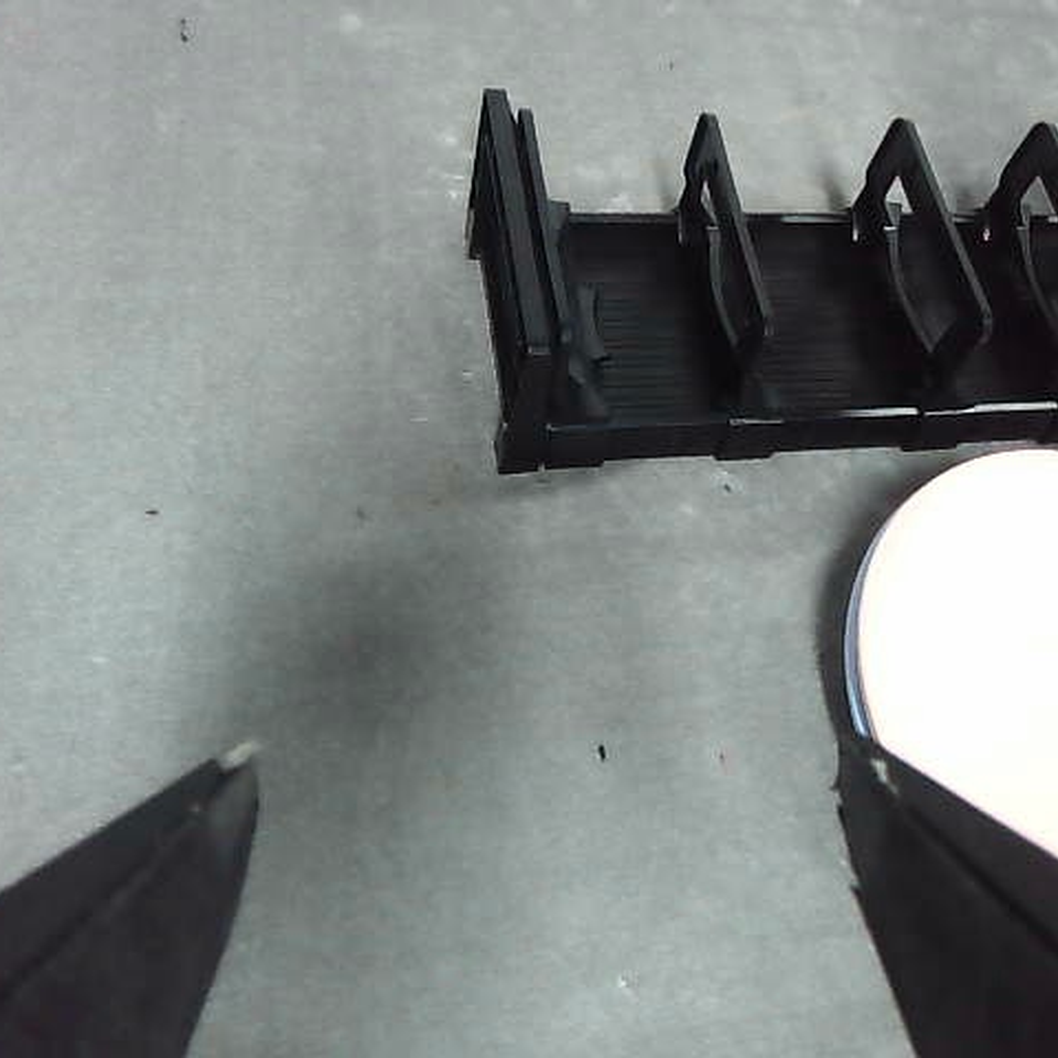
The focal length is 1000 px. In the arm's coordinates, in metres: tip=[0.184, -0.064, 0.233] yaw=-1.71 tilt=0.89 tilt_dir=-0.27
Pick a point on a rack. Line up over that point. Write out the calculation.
Rack: at (702, 329)
Going straight down, the gripper lands at: (449, 976)
Gap right in the image ≈ 0.094 m
Gap up in the image ≈ 0.250 m
Image right, in the arm's axes = (cos(yaw), sin(yaw)) = (cos(-1.71), sin(-1.71)) = (-0.139, -0.990)
Image up, in the arm's axes = (-sin(yaw), cos(yaw)) = (0.990, -0.139)
Move = gap right · image right + gap up · image up = 0.094 · (-0.139, -0.990) + 0.250 · (0.990, -0.139) = (0.234, -0.128) m
Target = tip + move = (0.184, -0.064) + (0.234, -0.128) = (0.418, -0.192) m
Length of the move = √(0.234² + (-0.128)²) = 0.267 m
Lined up before moving (within 0.02 m)? 0.267 ≥ 0.02, so no
